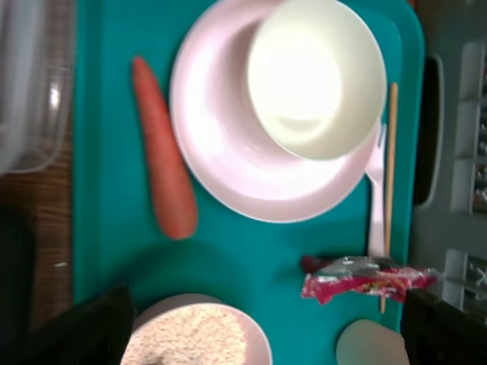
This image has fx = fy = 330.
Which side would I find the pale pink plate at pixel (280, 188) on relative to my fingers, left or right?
right
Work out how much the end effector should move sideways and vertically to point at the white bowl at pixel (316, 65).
right: 1.6 inches, then up: 1.5 inches
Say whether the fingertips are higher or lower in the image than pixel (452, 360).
higher
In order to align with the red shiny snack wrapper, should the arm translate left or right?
right
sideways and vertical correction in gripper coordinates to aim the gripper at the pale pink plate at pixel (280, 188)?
right: 0.4 inches, then down: 2.2 inches
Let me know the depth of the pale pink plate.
11.2 inches
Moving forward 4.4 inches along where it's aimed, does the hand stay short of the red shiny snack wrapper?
yes
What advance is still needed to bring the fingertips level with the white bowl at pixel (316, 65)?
9.1 inches
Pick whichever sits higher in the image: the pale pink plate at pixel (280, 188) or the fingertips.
the pale pink plate at pixel (280, 188)
